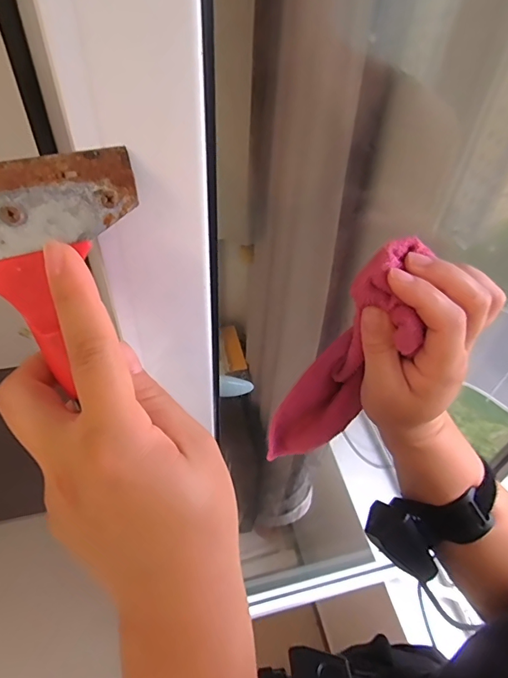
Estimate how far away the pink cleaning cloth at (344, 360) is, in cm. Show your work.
Opposite edges: (417, 237), (284, 456)
Physical span ≈ 17.8 cm
Span in the image = √((417 − 284)² + (456 − 237)²) = 256 px
Focal length ≈ 440 px
Depth = focal length × physical span ÷ span in the image = 440 × 17.8 ÷ 256 = 30.6 cm
